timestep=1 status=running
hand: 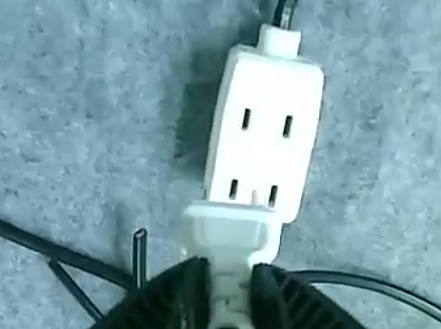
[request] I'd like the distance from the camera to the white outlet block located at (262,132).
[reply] approx. 17.5 cm
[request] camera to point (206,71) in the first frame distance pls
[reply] approx. 18.7 cm
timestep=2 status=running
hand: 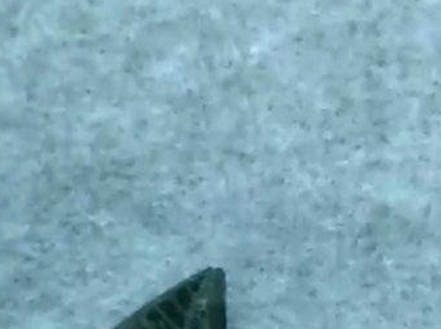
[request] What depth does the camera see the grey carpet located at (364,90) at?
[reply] approx. 12.9 cm
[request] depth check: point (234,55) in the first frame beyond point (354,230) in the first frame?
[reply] no
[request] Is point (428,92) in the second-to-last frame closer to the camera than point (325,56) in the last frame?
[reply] no
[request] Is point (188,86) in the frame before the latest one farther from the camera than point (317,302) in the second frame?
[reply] yes
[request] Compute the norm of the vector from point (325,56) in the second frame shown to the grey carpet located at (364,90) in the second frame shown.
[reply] approx. 1.2 cm
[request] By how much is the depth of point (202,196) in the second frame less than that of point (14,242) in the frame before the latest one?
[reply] 8.2 cm
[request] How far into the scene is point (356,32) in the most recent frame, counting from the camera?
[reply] approx. 12.9 cm
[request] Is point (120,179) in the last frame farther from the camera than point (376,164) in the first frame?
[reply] no
